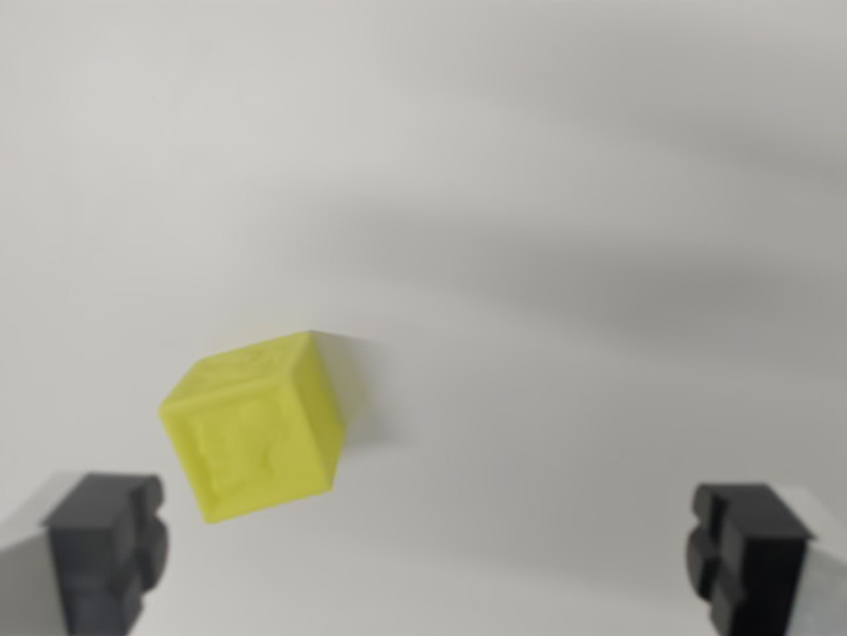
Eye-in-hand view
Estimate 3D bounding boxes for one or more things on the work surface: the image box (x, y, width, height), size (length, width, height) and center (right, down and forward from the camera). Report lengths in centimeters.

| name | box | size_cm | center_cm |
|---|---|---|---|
| yellow cube | [160, 333, 184, 189] | [5.7, 5.7, 5.2] | [-6.9, 4.2, 29.2] |

